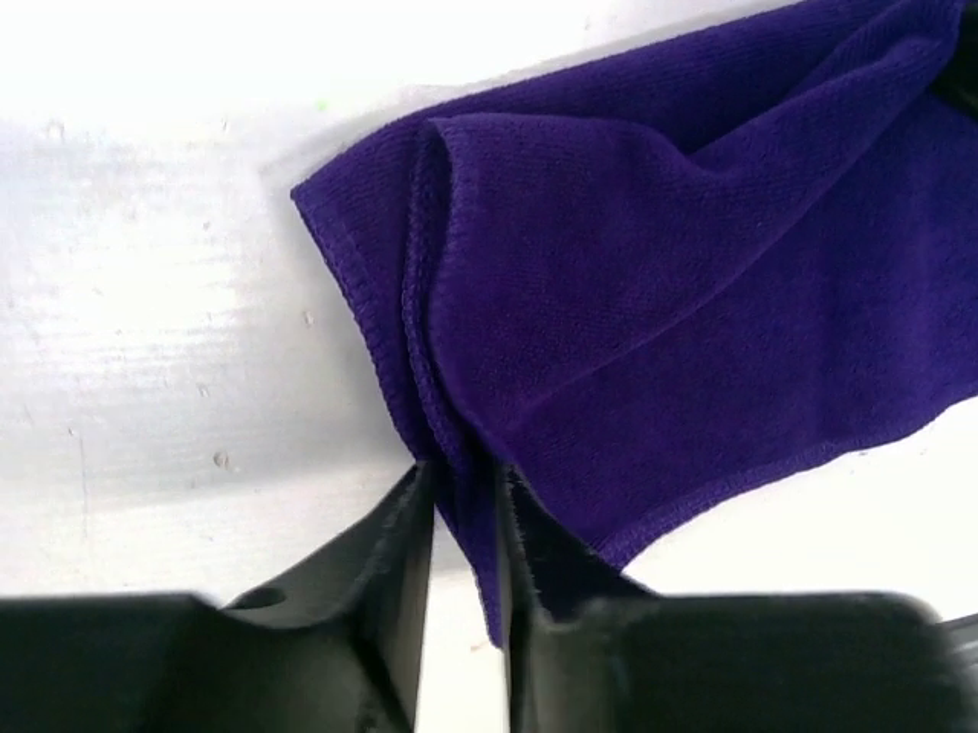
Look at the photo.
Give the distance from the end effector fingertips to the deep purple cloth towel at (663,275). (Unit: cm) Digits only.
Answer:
7.0
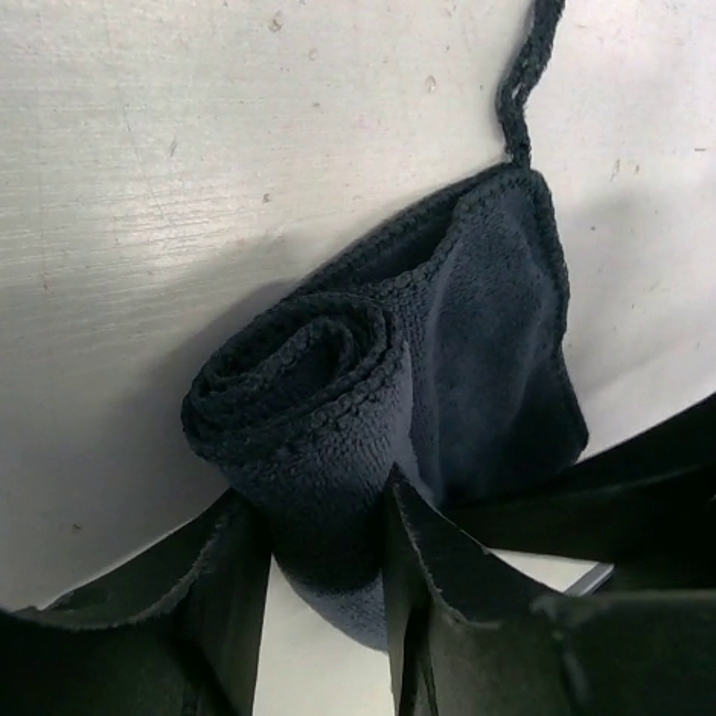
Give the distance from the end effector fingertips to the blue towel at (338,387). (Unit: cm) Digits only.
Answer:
3.8
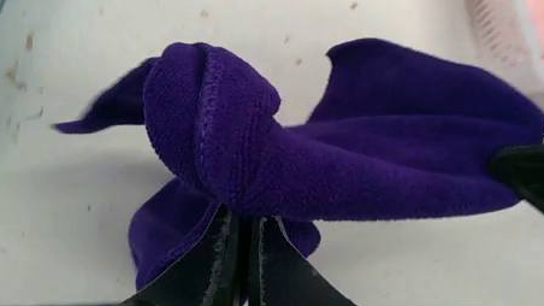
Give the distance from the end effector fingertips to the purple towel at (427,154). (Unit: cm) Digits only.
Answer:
9.3
